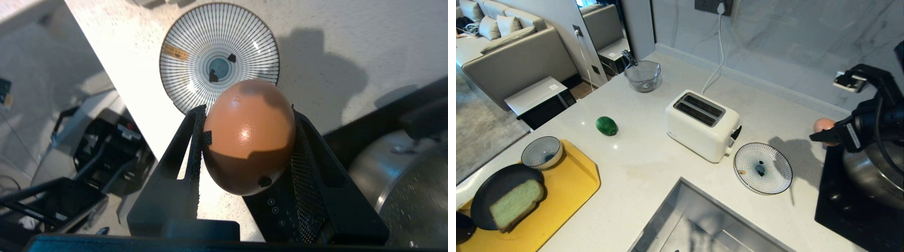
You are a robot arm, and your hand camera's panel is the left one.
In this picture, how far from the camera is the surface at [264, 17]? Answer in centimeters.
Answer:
Around 34.4 cm.
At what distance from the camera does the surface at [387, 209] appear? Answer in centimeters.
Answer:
Roughly 28.1 cm.
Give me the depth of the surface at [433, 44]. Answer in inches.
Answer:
Roughly 14.3 in.
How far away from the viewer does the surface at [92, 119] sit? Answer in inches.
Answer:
Approximately 35.4 in.
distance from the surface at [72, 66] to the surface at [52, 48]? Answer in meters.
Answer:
Roughly 0.128 m in a straight line.
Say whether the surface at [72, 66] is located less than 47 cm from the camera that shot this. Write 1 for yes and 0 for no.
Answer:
0
